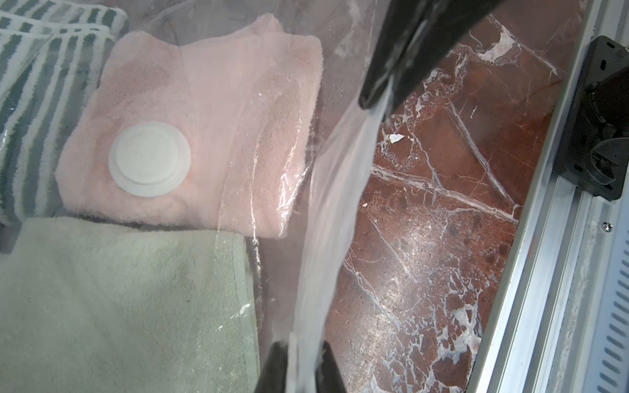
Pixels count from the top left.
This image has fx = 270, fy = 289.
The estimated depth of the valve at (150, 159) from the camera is 0.18 meters.
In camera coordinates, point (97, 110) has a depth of 0.19 meters.
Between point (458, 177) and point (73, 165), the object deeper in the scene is point (458, 177).
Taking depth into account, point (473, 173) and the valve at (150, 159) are 0.30 meters apart.
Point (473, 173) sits 0.29 meters from the camera.
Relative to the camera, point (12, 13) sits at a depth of 0.22 meters.
